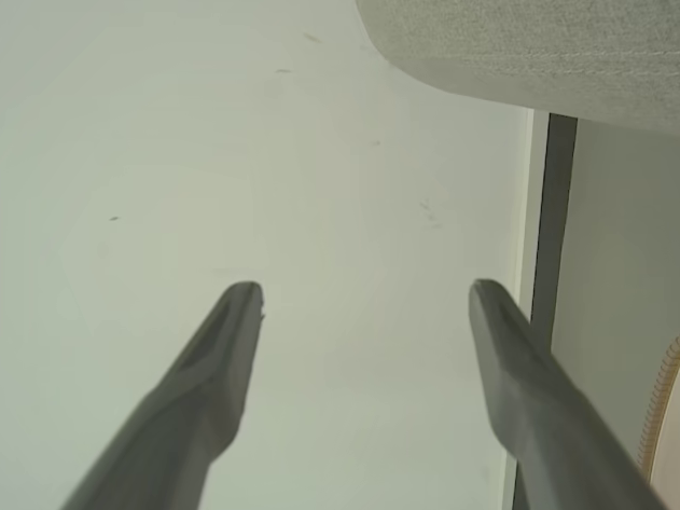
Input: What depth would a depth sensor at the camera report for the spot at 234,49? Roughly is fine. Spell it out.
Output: five hundred ninety-six millimetres
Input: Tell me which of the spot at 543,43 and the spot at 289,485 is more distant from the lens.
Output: the spot at 289,485
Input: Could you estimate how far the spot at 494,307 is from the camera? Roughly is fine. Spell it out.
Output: ninety-seven millimetres
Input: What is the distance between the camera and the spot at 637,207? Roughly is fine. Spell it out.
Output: five hundred ninety-seven millimetres
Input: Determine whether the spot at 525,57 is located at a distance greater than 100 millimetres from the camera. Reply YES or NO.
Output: YES
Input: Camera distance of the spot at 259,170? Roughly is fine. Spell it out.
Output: six hundred forty-eight millimetres
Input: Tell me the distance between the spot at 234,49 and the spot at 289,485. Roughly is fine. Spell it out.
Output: six hundred fifty-three millimetres
